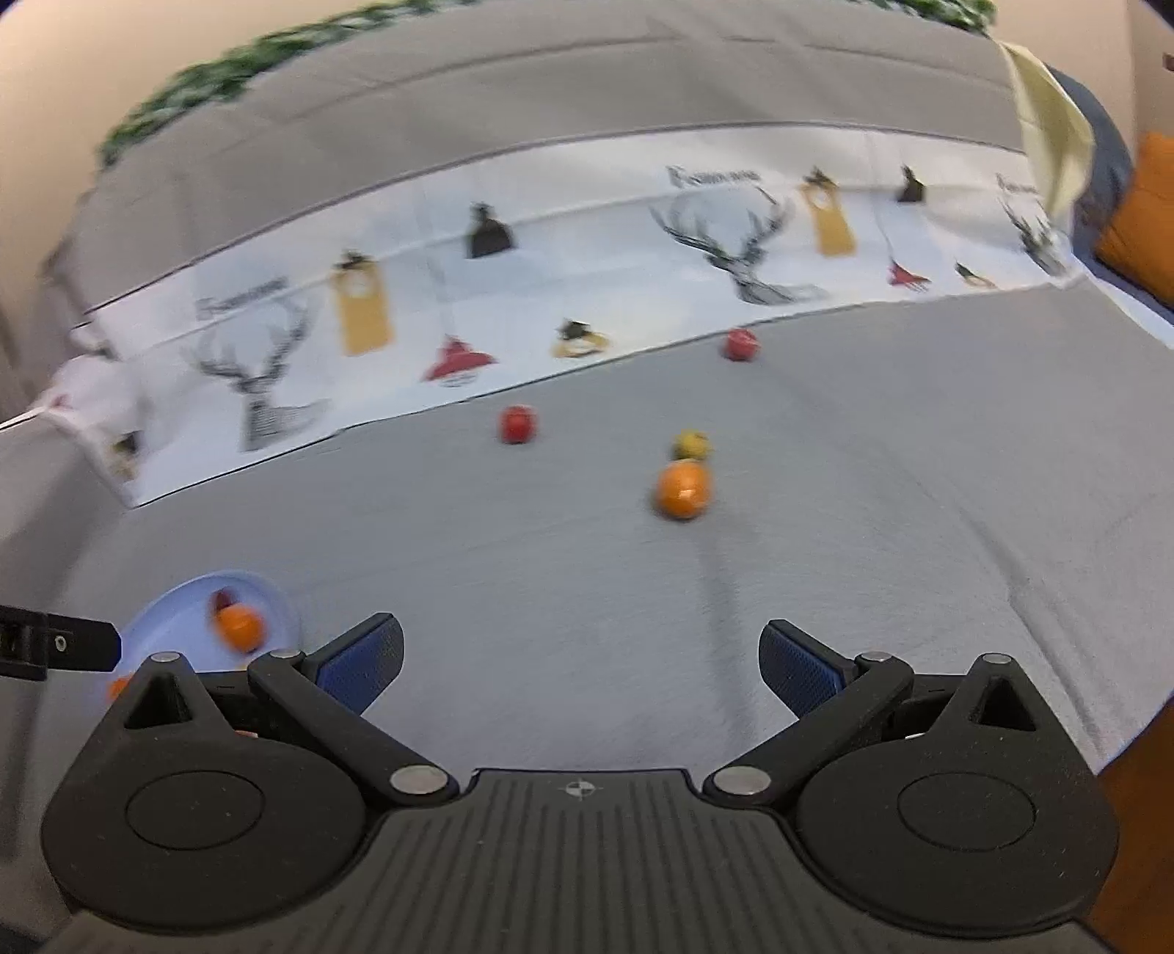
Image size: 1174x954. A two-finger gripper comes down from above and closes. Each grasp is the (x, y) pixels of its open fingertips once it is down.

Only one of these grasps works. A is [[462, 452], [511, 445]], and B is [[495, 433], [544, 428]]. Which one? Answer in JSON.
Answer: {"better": "B", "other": "misses"}

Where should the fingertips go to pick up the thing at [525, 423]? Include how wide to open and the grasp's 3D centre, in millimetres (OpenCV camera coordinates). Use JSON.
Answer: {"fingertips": [[492, 434], [548, 423]], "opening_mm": 50, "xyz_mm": [-54, -54, 470]}

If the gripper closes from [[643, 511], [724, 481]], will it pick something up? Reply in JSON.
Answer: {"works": true}

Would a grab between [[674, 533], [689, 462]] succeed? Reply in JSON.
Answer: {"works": true}

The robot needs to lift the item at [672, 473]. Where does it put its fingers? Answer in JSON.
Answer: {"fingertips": [[645, 496], [723, 494]]}

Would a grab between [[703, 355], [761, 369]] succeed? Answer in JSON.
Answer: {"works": false, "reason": "misses"}

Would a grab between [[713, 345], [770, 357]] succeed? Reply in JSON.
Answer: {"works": true}

